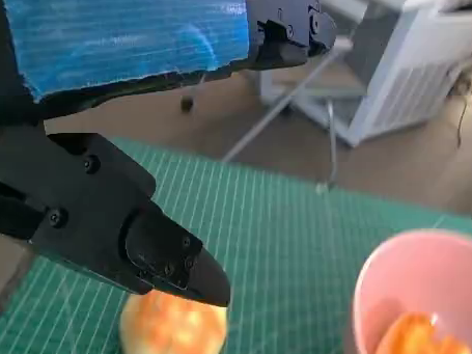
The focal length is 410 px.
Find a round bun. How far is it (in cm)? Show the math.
Pixel: (173, 336)
Edge pixels: (119, 333), (226, 333)
Size in pixels = 226 - 119 = 107 px
True size ≈ 7.2 cm
Depth = focal length × true size / size in pixels = 410 × 7.2 / 107 = 27.6 cm
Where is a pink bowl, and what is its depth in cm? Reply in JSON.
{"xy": [463, 296], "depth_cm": 33.0}
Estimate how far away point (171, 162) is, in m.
0.467
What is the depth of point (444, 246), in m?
0.326
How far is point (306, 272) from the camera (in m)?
0.387
